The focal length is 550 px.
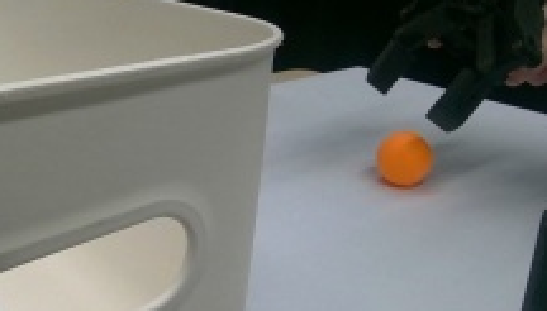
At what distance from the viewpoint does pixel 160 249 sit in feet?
0.757

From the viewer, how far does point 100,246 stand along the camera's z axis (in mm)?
272

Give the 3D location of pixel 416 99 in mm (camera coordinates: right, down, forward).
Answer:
(161, -63, 659)

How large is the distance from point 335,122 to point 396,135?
0.467 ft

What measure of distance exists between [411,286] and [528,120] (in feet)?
1.233

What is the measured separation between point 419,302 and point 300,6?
112.0 centimetres

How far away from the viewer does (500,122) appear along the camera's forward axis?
23.67 inches

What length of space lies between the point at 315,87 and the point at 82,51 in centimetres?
46.1

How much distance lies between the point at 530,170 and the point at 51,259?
389 mm

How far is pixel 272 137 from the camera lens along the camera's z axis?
51.0cm

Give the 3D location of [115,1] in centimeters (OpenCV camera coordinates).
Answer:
(-6.4, -6.2, 21.8)

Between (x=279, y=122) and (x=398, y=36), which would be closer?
(x=398, y=36)

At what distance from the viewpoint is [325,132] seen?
53.5cm

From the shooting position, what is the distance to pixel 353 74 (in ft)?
2.463

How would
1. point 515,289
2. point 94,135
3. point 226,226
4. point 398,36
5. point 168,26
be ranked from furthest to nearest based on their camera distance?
1. point 398,36
2. point 515,289
3. point 168,26
4. point 226,226
5. point 94,135

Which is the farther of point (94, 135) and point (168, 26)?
point (168, 26)

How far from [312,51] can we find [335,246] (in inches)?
39.95

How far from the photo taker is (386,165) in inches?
16.48

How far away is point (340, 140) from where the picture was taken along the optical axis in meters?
0.518

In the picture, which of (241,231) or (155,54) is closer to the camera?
(241,231)

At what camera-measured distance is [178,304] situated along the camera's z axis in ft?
0.483

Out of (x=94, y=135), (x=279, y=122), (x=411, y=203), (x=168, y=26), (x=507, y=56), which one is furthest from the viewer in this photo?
(x=279, y=122)

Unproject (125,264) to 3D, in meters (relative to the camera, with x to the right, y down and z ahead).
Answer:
(-0.071, 0.052, 0.256)
